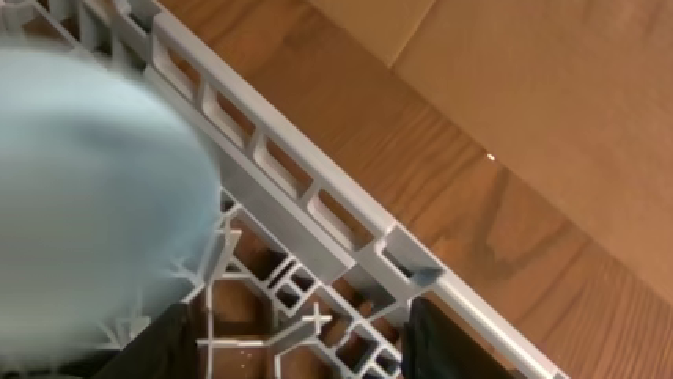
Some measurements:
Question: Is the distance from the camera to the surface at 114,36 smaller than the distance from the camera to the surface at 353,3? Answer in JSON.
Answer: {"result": true}

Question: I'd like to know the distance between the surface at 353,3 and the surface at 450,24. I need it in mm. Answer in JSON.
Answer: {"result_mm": 82}

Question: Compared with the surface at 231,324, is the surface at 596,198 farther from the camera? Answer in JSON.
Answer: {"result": true}

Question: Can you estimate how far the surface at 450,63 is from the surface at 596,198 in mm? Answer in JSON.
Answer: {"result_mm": 143}

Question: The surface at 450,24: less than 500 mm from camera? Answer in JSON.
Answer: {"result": true}

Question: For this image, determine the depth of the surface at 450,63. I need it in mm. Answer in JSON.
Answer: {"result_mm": 383}

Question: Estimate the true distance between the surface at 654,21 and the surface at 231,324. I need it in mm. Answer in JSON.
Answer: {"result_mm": 286}

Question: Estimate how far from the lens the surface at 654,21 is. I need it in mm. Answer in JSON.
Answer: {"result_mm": 285}

